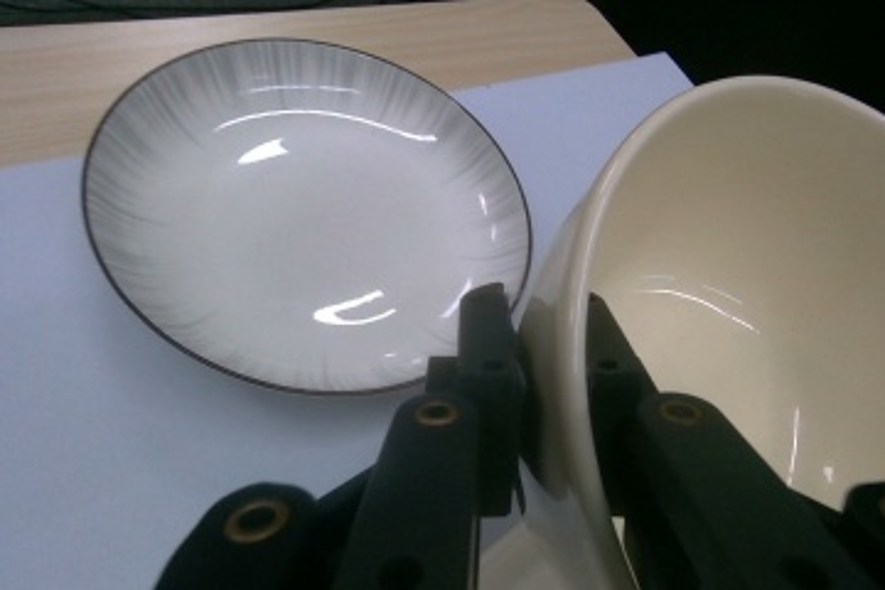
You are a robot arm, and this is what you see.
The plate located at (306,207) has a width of 17.6 cm.
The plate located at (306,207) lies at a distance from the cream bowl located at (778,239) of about 19.5 cm.
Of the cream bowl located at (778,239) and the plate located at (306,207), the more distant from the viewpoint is the plate.
